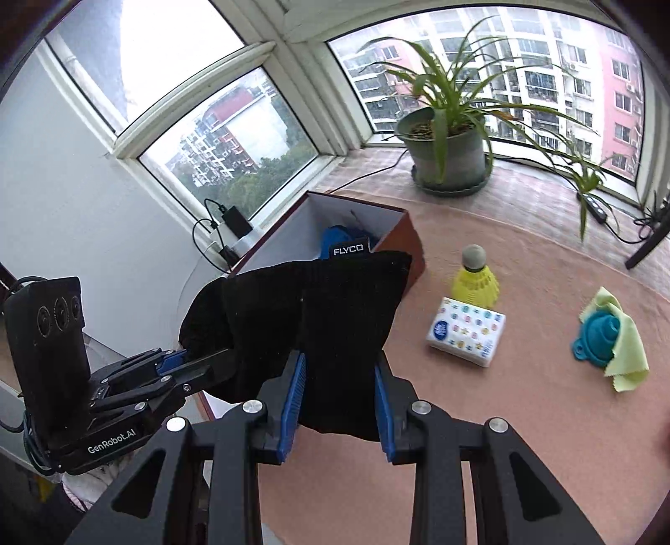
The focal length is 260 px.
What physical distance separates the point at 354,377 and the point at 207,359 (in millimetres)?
97

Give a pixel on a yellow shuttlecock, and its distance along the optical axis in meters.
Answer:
(475,281), 0.244 meters

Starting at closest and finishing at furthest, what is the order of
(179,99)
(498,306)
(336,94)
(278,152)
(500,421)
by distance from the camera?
(500,421) → (498,306) → (179,99) → (336,94) → (278,152)

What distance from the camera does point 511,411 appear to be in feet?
0.631

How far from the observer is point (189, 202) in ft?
1.516

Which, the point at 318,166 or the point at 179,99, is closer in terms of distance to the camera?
the point at 179,99

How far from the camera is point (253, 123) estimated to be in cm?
48.6

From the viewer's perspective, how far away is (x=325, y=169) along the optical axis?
24.02 inches

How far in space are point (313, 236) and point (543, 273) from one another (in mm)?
350

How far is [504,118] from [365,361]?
36.0 cm

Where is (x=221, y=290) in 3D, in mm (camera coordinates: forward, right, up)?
(157, -74, 0)

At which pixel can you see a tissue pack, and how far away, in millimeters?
[465, 331], 234 millimeters

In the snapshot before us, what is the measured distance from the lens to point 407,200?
419mm

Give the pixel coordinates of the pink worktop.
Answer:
(558, 426)

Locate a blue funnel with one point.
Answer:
[599, 336]

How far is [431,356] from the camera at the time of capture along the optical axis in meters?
0.266

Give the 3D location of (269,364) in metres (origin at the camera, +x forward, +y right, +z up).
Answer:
(0.147, -0.040, -0.044)

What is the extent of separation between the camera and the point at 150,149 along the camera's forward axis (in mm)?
356

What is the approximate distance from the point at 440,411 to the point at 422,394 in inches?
7.77

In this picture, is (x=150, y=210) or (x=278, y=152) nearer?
(x=150, y=210)

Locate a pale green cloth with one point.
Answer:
(628,356)

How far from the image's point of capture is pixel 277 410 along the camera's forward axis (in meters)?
0.077

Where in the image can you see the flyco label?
(349,250)
